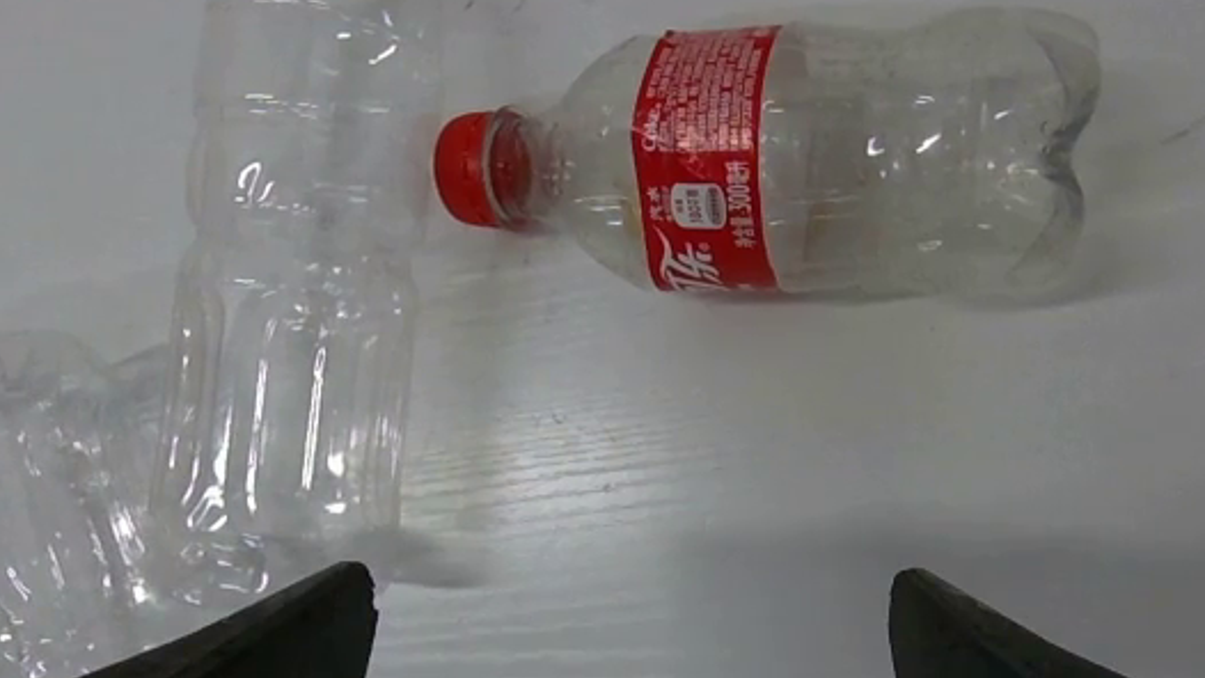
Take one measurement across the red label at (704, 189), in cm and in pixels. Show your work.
True size ~ 5.6 cm
Opposite edges: (703, 290), (706, 33)
Size in pixels = sqrt((706 - 703)**2 + (290 - 33)**2) = 257 px
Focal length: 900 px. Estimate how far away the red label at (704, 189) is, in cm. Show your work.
Distance from the camera = focal length * true size / size in pixels = 900 * 5.6 / 257 = 19.6 cm
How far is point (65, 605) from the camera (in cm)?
29.6
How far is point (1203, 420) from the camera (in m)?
0.221
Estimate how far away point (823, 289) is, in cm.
21.9
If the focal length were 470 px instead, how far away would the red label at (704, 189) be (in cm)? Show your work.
Distance from the camera = focal length * true size / size in pixels = 470 * 5.6 / 257 = 10.2 cm
